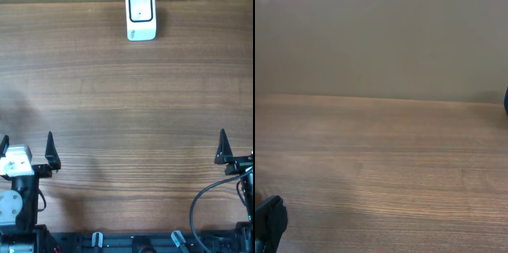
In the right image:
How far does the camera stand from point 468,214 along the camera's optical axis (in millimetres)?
289

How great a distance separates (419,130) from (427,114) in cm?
7.8

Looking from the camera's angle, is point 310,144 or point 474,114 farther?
point 474,114

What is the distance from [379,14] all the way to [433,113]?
0.876ft

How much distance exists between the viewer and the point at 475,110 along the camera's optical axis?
0.558 meters

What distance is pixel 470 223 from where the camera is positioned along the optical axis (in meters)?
0.277

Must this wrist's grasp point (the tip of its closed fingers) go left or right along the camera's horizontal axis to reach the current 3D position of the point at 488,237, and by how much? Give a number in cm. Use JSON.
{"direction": "right", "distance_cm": 12.0}

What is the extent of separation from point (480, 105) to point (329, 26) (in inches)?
17.00

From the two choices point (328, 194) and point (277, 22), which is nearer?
point (328, 194)

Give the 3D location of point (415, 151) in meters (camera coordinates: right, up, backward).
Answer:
(0.063, -0.046, -0.414)

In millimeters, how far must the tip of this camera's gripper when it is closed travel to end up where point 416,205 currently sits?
227

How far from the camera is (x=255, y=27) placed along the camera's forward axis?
1.964 feet

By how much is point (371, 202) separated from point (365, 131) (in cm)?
19.0

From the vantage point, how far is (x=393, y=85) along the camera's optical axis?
623 mm

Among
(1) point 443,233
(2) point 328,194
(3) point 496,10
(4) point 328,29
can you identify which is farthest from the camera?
(4) point 328,29

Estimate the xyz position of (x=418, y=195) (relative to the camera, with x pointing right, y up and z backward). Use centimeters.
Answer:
(5.3, -9.8, -32.0)

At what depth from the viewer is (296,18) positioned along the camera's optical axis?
1.884ft

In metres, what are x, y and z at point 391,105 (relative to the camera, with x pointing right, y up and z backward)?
(0.026, 0.056, -0.593)

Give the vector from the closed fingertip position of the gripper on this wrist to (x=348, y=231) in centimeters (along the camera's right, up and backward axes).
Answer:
(-4.6, -9.2, -18.1)

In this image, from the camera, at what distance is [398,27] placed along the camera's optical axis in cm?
54.8

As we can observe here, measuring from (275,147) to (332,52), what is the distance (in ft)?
0.959

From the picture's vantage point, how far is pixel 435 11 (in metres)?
0.519

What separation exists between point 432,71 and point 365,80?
0.181 m

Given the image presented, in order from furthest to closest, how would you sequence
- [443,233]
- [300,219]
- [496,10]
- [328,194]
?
[496,10] → [328,194] → [300,219] → [443,233]

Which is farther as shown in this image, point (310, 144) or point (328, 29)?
point (328, 29)

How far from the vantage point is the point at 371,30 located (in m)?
0.562

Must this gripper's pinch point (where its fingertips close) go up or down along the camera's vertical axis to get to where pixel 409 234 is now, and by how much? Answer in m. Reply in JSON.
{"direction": "down", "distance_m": 0.094}
